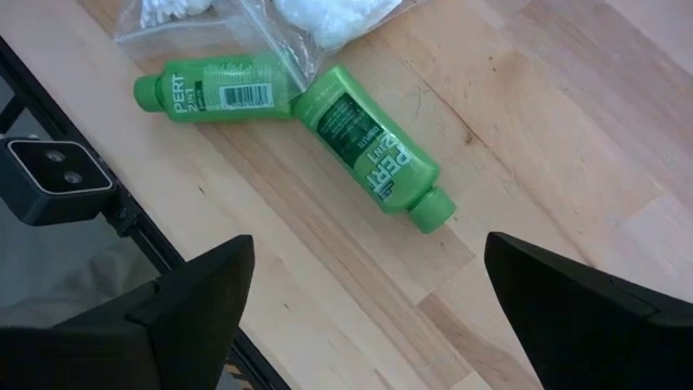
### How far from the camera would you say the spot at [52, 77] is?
25.1 cm.

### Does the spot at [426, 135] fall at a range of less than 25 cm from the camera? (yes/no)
Yes.

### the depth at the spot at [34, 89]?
25.4 cm.

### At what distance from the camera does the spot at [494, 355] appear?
19.5 cm.

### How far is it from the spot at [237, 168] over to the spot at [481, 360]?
18.3 cm.

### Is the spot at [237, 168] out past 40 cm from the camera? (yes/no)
No.

